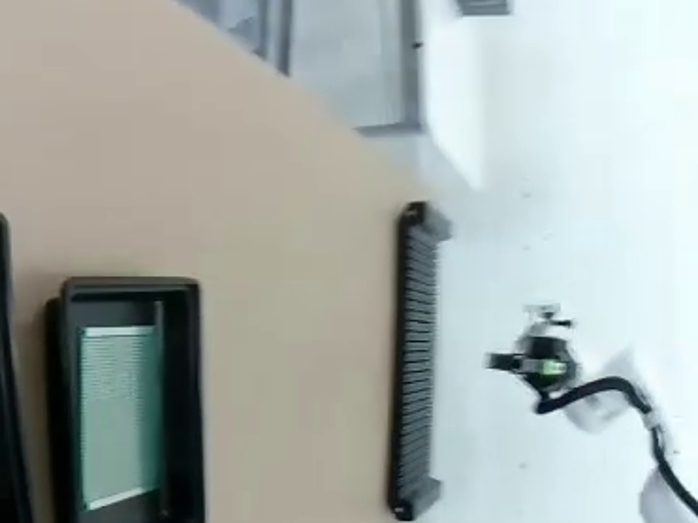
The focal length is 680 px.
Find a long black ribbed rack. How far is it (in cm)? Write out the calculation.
Pixel: (414, 362)
Opposite edges: (412, 520), (424, 202)
Size in pixels = √((424 − 412)² + (520 − 202)²) = 318 px
Actual size ≈ 47.6 cm
Depth = focal length × actual size / size in pixels = 680 × 47.6 / 318 = 101.8 cm
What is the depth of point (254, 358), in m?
0.619
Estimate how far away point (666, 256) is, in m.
1.887
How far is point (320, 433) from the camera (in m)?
0.765
